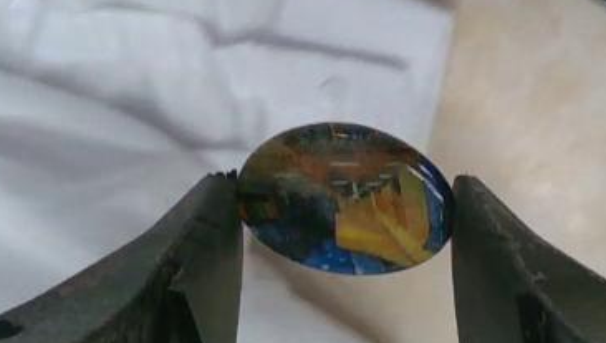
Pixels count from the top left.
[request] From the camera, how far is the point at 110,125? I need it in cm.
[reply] 28.8 centimetres
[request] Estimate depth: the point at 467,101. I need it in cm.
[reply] 24.7 centimetres
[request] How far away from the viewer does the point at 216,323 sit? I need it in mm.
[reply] 114 millimetres
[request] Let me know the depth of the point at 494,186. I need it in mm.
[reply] 261 millimetres
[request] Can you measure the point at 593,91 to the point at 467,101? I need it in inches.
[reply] 1.7 inches
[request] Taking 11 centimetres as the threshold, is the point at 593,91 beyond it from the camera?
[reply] yes
